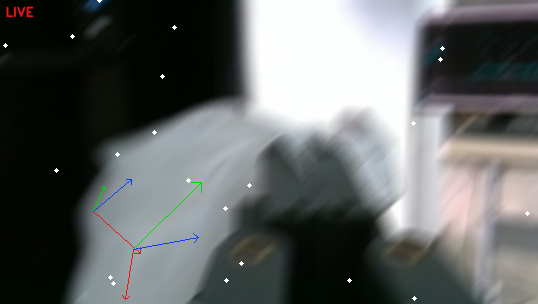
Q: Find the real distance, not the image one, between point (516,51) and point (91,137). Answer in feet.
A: I'd say 4.9ft.
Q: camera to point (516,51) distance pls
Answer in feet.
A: Looks like 5.3ft.
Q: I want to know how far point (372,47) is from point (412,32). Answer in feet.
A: Around 0.5ft.
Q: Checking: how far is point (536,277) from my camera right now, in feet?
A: I'd say 6.6ft.
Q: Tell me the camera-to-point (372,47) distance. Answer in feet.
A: 5.6ft.
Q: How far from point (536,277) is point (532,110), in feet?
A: Somewhere around 2.7ft.
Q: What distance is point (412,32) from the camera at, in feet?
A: Its depth is about 5.4ft.
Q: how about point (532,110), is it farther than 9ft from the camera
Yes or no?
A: No
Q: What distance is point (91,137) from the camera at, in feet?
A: I'd say 5.1ft.
